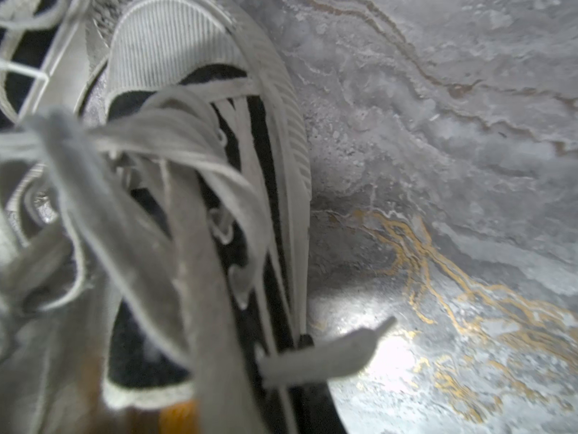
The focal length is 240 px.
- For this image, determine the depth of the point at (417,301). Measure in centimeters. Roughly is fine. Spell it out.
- Thirteen centimetres
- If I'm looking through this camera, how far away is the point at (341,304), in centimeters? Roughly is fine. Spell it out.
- Fifteen centimetres
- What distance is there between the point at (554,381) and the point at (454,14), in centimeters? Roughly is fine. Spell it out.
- Eighteen centimetres
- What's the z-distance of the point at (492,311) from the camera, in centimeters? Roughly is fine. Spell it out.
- Twelve centimetres
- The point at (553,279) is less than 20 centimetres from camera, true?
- Yes
